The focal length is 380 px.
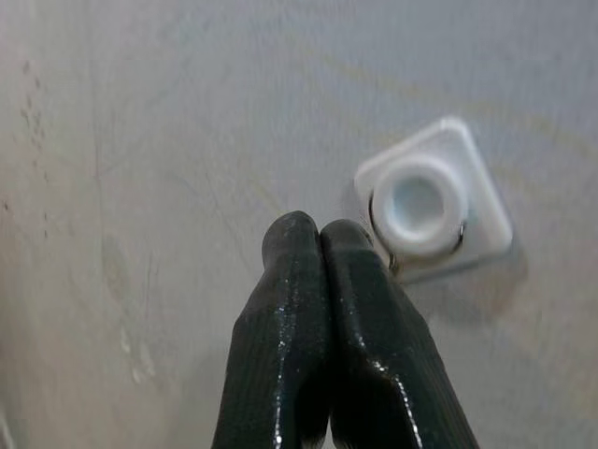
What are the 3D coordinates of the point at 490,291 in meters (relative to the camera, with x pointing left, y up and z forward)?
(-0.060, -0.023, 0.121)

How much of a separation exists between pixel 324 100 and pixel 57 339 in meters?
0.54

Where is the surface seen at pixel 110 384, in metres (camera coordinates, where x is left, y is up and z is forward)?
(0.194, -0.167, 0.386)

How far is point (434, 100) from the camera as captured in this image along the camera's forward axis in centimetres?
12.5

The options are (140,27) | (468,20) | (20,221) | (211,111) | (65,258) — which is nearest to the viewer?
(468,20)

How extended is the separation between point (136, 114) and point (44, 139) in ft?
0.79

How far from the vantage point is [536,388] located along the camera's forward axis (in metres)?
0.12

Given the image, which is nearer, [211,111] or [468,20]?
[468,20]

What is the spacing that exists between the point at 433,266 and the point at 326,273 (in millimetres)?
67

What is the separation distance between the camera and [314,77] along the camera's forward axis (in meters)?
0.16

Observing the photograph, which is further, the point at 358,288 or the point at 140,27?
the point at 140,27

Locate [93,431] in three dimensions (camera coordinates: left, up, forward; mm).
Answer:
(247, -251, 452)

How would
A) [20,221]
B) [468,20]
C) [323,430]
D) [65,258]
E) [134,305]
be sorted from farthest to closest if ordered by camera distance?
[20,221] > [65,258] > [134,305] > [468,20] > [323,430]

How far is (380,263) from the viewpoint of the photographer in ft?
0.26

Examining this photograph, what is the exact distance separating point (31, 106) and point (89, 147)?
18.4cm

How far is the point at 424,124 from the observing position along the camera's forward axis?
5.03 inches

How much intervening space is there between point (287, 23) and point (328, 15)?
0.02m

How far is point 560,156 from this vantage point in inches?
4.11

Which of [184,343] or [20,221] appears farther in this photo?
[20,221]

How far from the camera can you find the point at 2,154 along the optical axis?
598 millimetres

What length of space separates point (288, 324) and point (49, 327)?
60.7 centimetres

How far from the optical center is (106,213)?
1.086ft

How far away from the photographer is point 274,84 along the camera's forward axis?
17.4 centimetres
